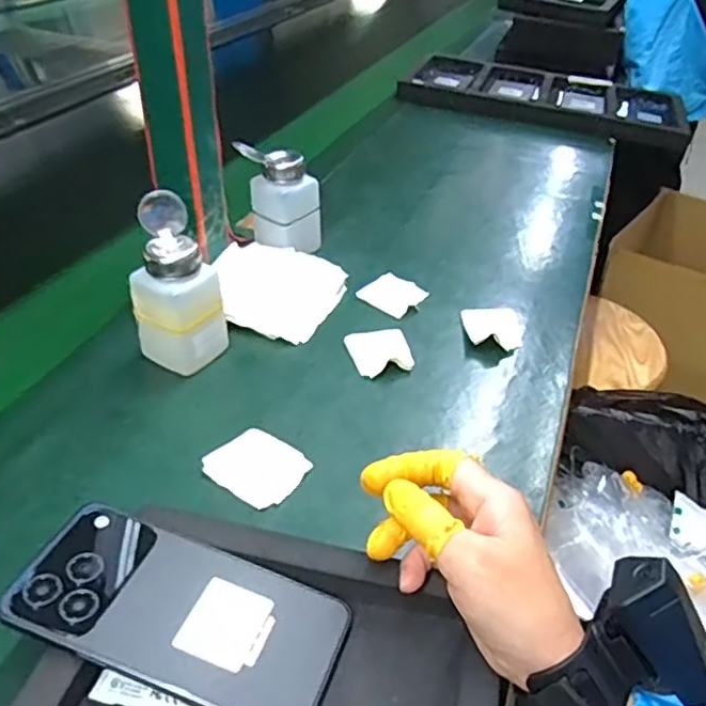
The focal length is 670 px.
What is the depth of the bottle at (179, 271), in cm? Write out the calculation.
Edge pixels: (157, 189), (192, 375)
True span ≈ 14.6 cm
Apparent span = sqrt((192 - 157)^2 + (375 - 189)^2) = 189 px
Depth = focal length * true span / apparent span = 670 * 14.6 / 189 = 51.8 cm
